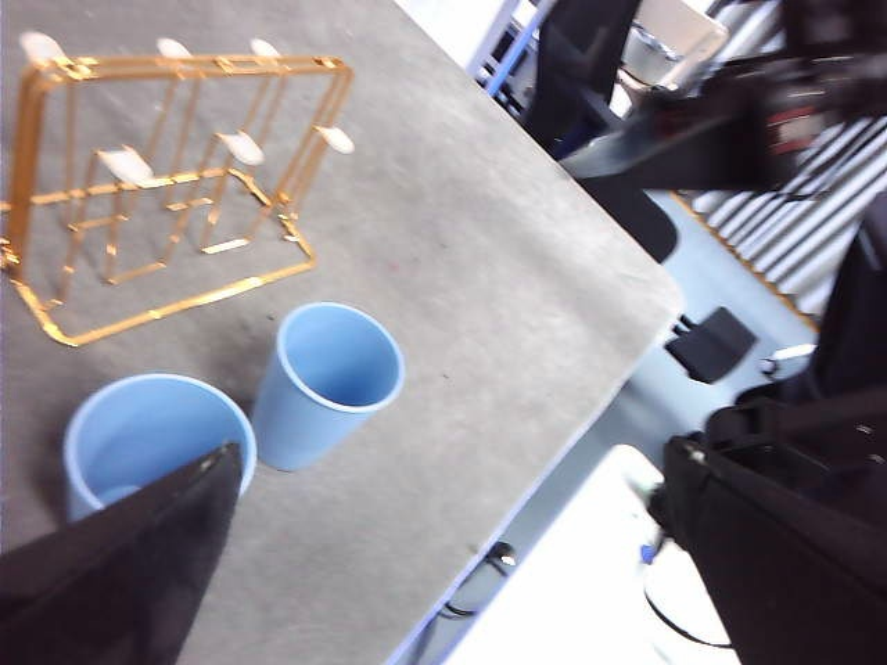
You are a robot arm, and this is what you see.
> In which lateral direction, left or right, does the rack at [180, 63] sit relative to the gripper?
left
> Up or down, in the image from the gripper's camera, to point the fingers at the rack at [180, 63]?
up
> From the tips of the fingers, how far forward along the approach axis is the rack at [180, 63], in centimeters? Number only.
32
